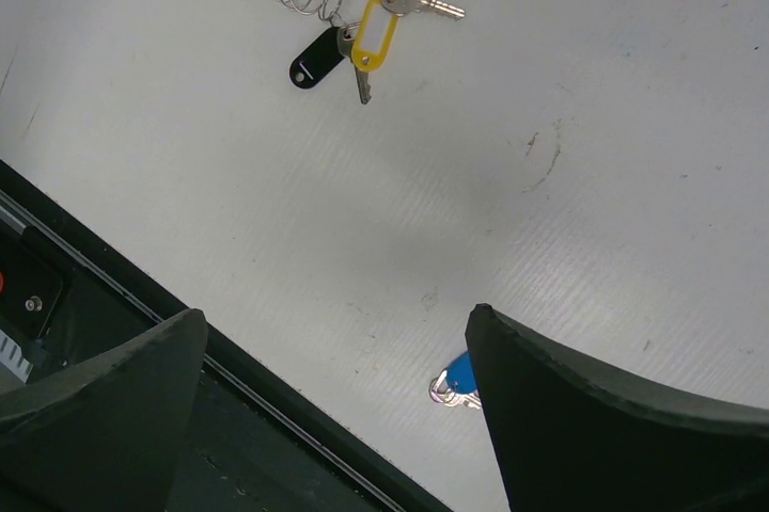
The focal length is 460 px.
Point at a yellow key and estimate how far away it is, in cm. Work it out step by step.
Position in the image: (377, 24)
Edge pixels: (357, 31), (390, 42)
Size in the image = sqrt((390 - 357)^2 + (42 - 31)^2) = 35 px
Physical size: about 2.3 cm
Distance = focal length * physical size / size in the image = 460 * 2.3 / 35 = 30.2 cm
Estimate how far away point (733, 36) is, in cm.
25.1
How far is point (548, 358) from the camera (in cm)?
9.5
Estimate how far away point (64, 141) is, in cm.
38.0
